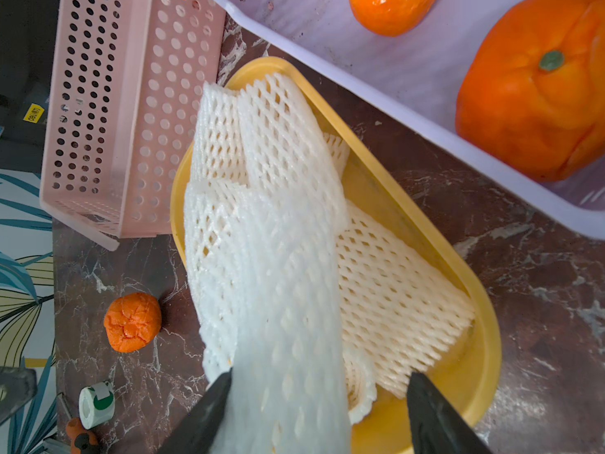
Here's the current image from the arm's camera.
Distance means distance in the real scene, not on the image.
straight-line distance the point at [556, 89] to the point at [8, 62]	569 mm
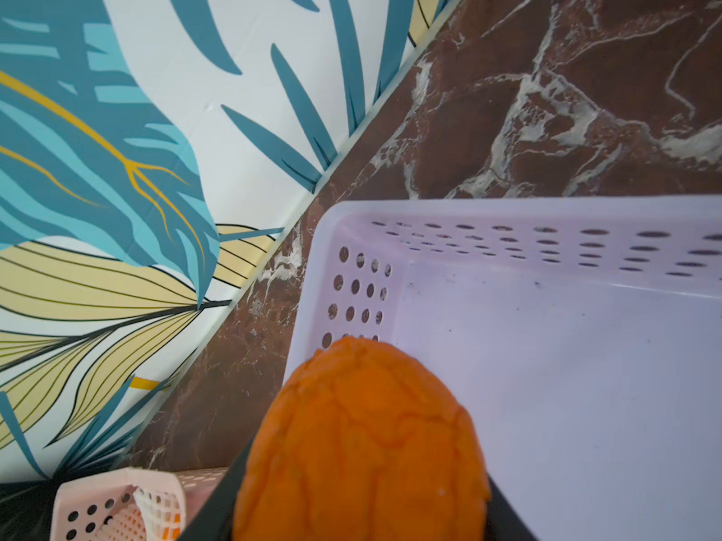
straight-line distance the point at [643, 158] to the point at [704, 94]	34 mm
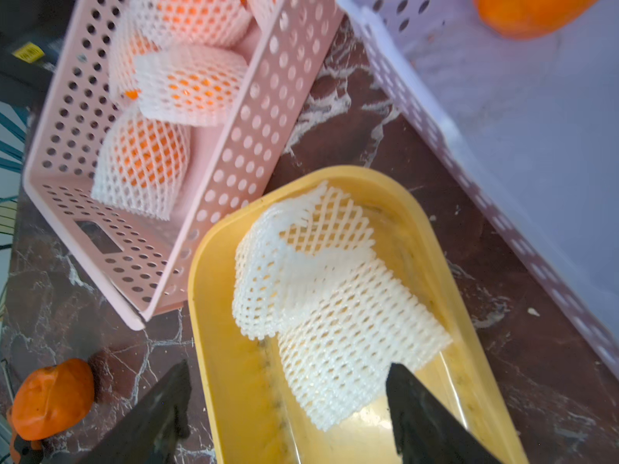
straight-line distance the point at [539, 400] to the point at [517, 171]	128 mm
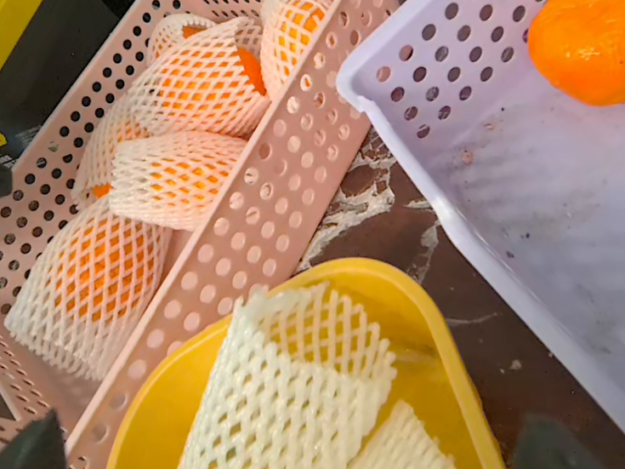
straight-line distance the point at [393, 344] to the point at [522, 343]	55 mm
